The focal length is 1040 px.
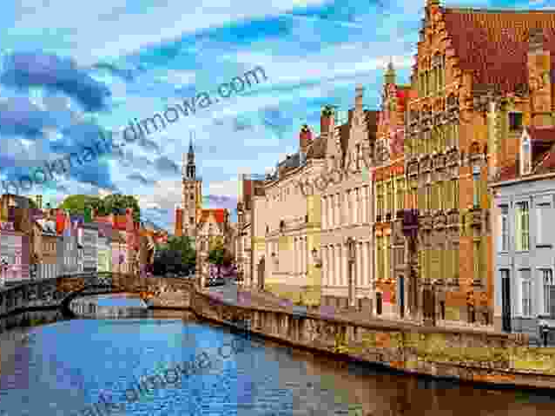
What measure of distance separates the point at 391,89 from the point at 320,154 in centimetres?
1421

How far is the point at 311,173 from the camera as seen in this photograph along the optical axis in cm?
5850

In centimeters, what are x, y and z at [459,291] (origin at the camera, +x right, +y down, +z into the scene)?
(645, 295, 3674)

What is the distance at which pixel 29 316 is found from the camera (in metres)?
68.7

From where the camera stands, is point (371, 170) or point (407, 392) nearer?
point (407, 392)

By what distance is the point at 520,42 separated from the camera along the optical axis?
38.2 meters

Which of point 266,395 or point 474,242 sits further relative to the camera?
point 474,242

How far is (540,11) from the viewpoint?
40.1m

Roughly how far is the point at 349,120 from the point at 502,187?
76.7ft

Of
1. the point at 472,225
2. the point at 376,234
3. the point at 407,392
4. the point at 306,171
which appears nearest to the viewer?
the point at 407,392

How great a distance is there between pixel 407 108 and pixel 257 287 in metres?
35.5

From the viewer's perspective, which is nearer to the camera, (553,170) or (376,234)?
(553,170)

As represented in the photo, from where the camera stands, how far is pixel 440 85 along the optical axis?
127 feet

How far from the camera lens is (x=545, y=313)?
3044 centimetres

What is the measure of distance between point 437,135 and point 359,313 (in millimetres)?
11262

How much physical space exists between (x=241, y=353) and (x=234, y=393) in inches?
414

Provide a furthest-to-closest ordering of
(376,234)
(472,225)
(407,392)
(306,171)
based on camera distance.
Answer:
(306,171) → (376,234) → (472,225) → (407,392)

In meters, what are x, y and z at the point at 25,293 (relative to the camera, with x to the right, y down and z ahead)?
(-17.84, 6.09, 73.65)

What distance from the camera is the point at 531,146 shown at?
105 feet

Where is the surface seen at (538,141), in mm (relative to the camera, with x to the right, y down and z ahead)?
(8134, -2081, 32334)

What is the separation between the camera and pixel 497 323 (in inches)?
1325

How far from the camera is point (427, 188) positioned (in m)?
40.1

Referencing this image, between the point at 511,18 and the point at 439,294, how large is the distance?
10.8 metres
